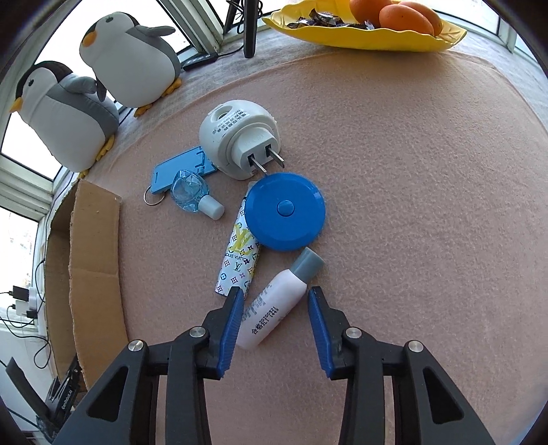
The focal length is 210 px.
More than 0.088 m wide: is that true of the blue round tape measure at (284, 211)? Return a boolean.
False
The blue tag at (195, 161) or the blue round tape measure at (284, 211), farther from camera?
The blue tag
